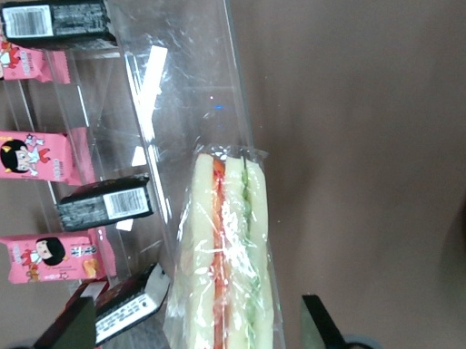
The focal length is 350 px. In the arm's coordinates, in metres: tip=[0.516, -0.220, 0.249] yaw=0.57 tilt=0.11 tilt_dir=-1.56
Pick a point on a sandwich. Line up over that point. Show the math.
Sandwich: pixel (224, 279)
Spot straight below the gripper: (211, 253)
Offset right in the picture ~ 0.009 m
Offset up in the picture ~ -0.013 m
Picture right, in the arm's axes = (cos(yaw), sin(yaw)) = (cos(0.57), sin(0.57)) = (0.842, 0.540)
Picture up, in the arm's axes = (-sin(yaw), cos(yaw)) = (-0.540, 0.842)
Move = offset right * picture right + offset up * picture up = 0.009 * (0.842, 0.540) + (-0.013) * (-0.540, 0.842) = (0.015, -0.006) m
New position = tip + move = (0.516, -0.220) + (0.015, -0.006) = (0.531, -0.226) m
Length of the move = sqrt(0.015**2 + (-0.006)**2) = 0.016 m
Lined up before the move (within 0.02 m)? 0.016 < 0.02, so yes
